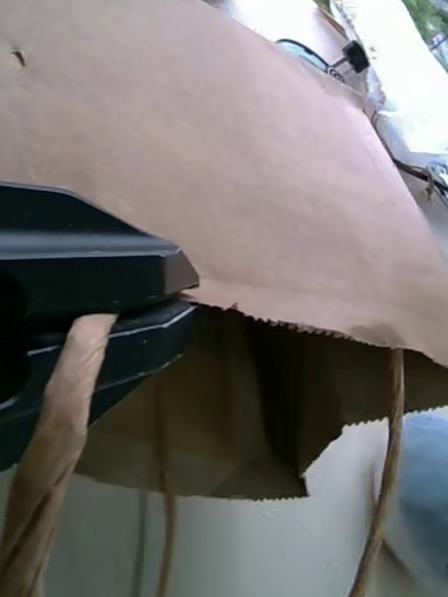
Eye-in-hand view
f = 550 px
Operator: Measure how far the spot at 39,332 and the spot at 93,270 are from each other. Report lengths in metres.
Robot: Approx. 0.010 meters.
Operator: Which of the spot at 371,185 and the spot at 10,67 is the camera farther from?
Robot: The spot at 371,185.
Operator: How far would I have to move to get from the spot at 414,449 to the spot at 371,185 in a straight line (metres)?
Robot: Approx. 0.132 meters.
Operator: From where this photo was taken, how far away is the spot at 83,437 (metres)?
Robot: Approx. 0.063 meters.
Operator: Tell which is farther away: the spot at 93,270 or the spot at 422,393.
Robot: The spot at 422,393.
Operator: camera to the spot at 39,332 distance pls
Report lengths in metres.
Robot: Approx. 0.064 meters.
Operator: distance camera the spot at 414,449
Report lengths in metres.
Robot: Approx. 0.263 meters.
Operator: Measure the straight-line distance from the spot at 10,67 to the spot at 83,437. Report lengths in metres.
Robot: Approx. 0.101 meters.
